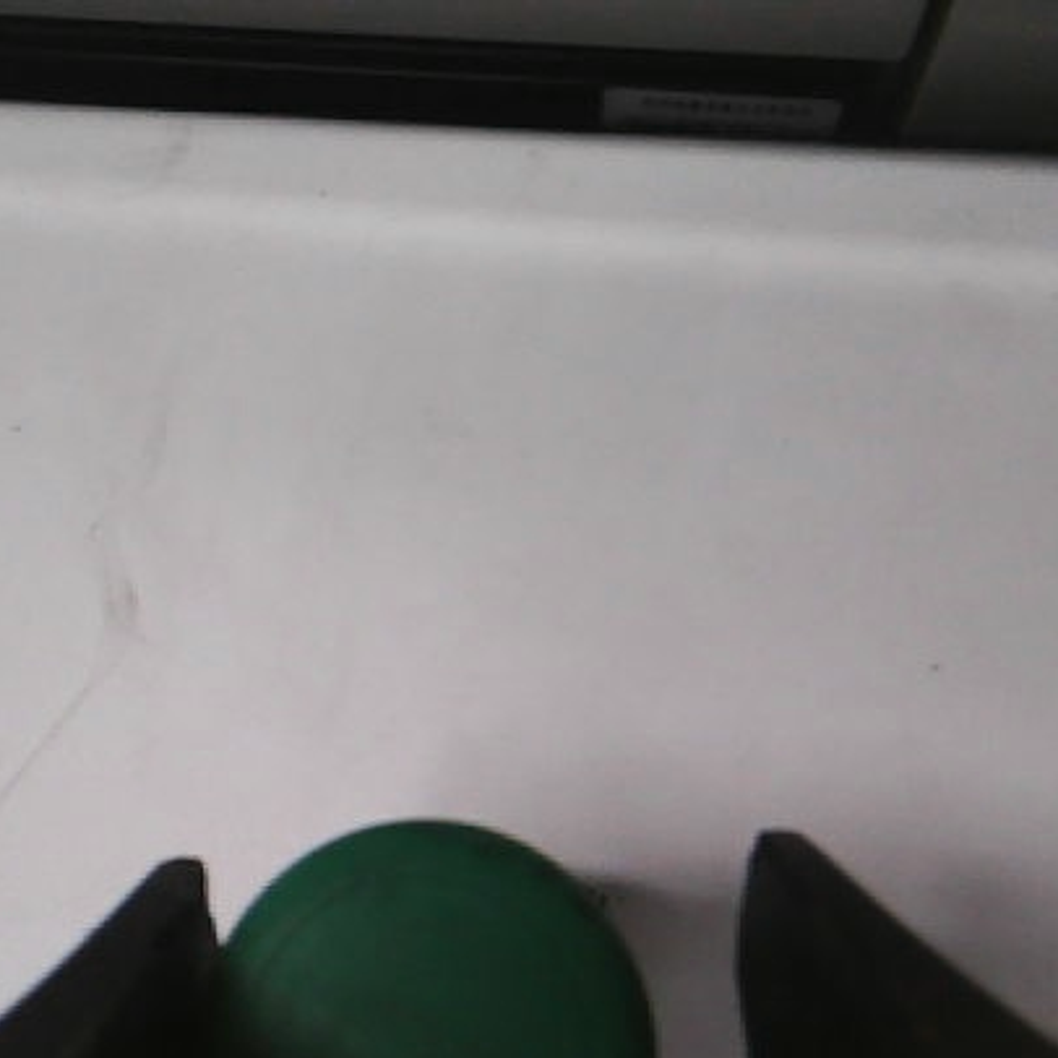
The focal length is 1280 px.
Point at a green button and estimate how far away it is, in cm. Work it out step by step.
Location: (436, 1028)
Edge pixels: (214, 1035), (652, 1035)
Apparent size = 652 − 214 = 438 px
Actual size ≈ 3.6 cm
Distance = focal length × actual size / apparent size = 1280 × 3.6 / 438 = 10.5 cm
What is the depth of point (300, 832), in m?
0.185
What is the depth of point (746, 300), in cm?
20.4
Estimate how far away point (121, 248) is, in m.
0.212
